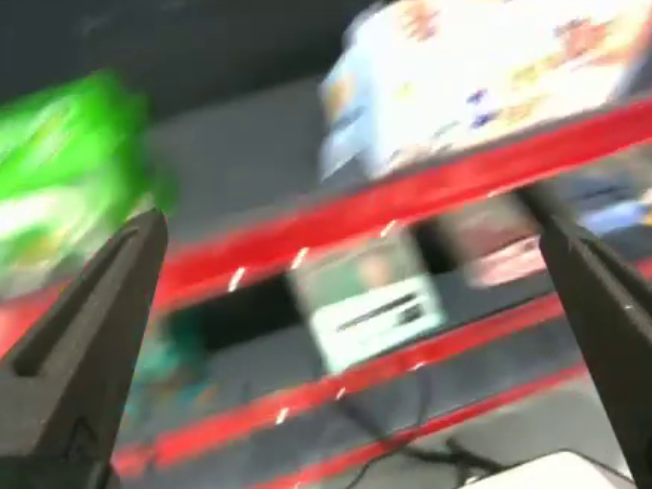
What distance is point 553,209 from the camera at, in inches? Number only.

31.6

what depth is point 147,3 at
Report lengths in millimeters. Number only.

503

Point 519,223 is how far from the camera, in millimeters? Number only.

790

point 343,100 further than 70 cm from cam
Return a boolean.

false

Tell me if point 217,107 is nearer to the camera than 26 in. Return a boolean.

true

